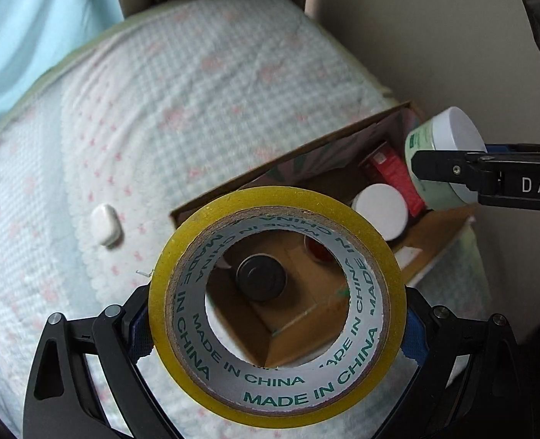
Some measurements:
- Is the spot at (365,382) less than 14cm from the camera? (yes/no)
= Yes
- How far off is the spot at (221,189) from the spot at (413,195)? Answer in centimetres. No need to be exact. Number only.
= 24
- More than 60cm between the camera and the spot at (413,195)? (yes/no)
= No
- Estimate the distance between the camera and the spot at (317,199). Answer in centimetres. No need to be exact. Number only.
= 8
